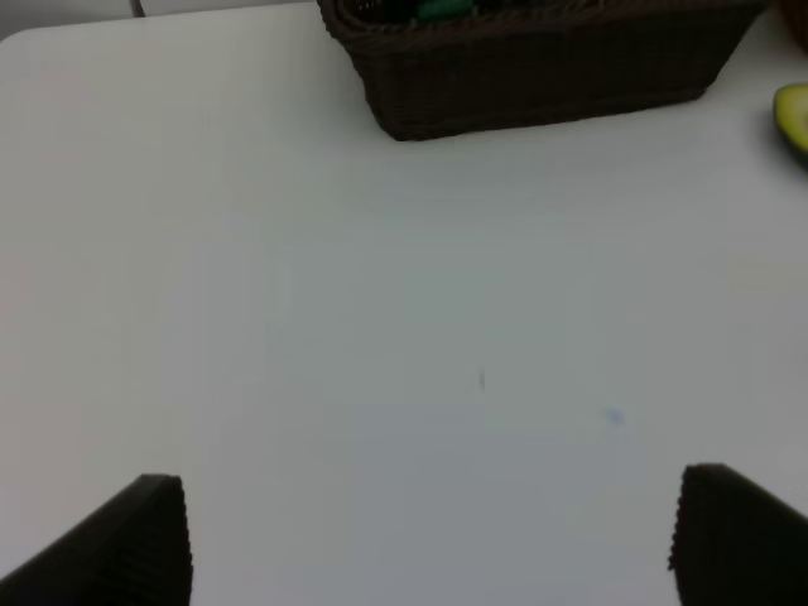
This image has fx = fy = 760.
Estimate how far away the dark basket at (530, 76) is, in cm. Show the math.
Real span ~ 24.3 cm
Edge pixels: (356, 70), (718, 70)
Span in the image = 718 - 356 = 362 px
Depth = focal length * real span / span in the image = 760 * 24.3 / 362 = 51.0 cm
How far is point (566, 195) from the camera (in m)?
0.501
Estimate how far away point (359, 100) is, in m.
0.558
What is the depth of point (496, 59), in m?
0.478
